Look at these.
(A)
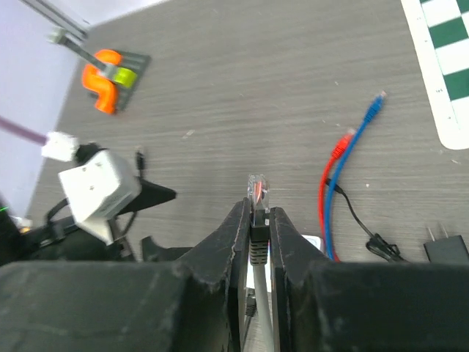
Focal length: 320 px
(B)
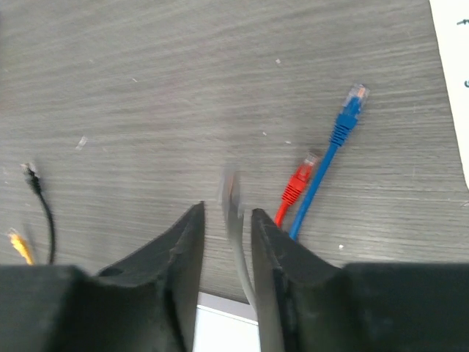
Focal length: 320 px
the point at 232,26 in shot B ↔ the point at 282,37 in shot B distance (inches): 1.9
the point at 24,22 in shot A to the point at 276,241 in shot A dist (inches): 37.0
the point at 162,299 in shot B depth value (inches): 2.4
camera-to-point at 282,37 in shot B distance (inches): 9.6
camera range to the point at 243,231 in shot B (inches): 11.2
